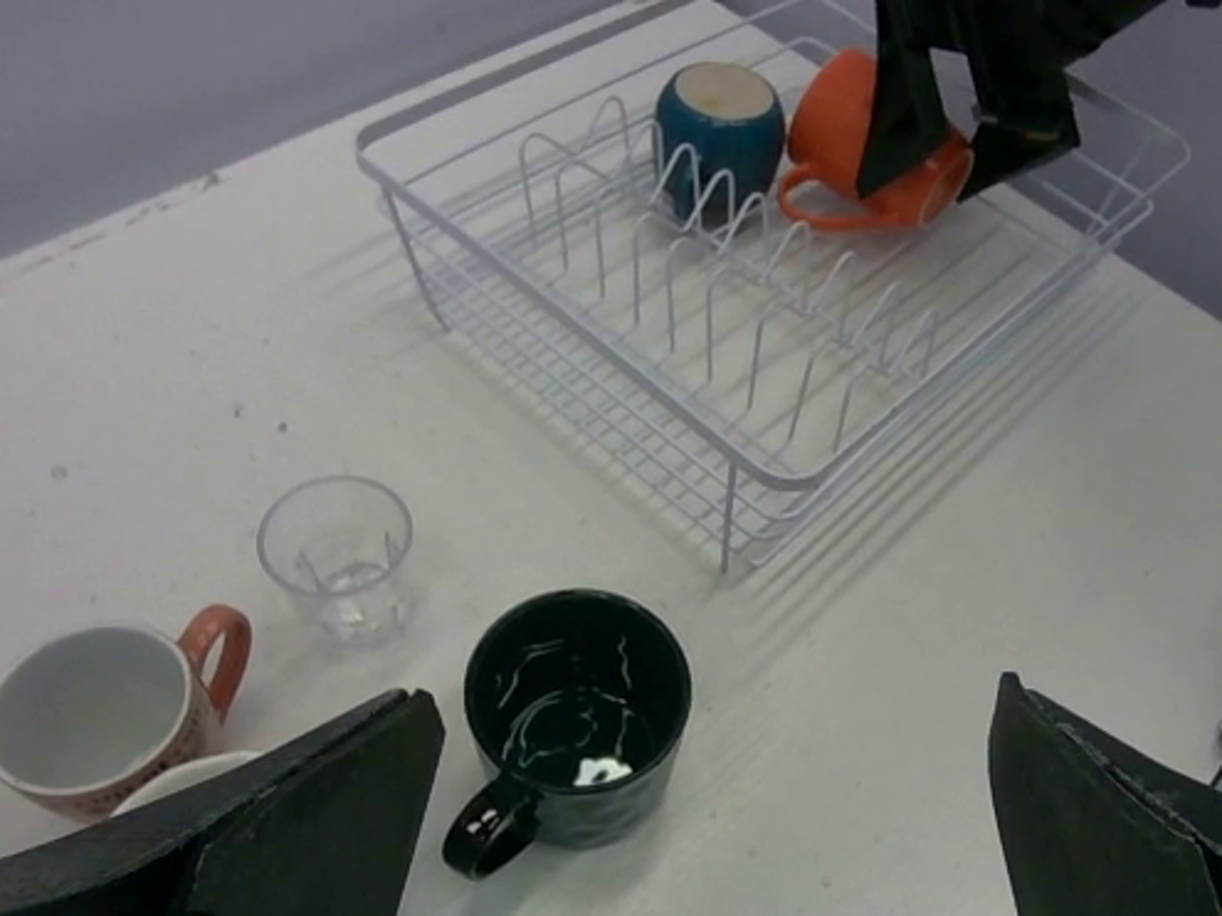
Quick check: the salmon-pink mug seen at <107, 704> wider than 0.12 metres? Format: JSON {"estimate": false}
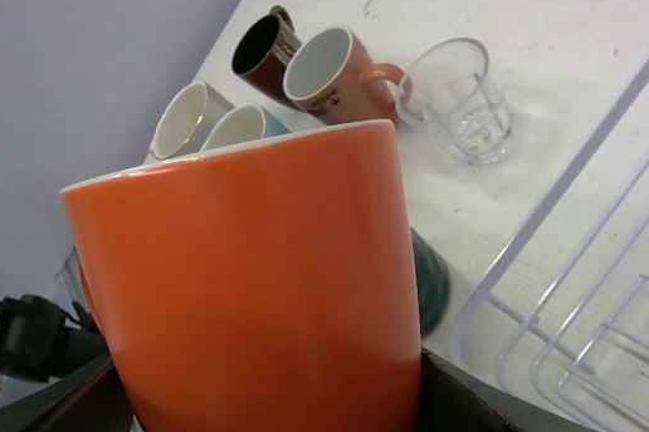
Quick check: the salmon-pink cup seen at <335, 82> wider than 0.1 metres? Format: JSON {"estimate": false}
